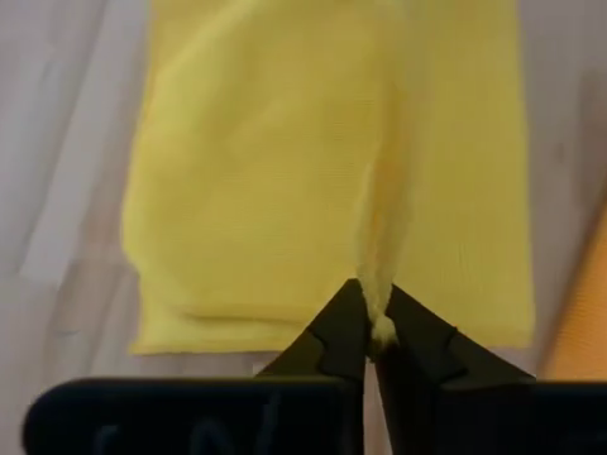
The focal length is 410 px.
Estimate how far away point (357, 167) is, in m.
0.19
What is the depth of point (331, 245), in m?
0.18
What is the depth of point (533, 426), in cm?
3.7
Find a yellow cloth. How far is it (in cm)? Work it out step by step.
Location: (329, 151)
Opposite edges: (130, 176), (525, 169)
Span in pixels = √((525 - 130)² + (176 - 169)²) = 395 px
Physical span ≈ 18.2 cm
Distance from the camera = focal length · physical span / span in pixels = 410 · 18.2 / 395 = 18.9 cm
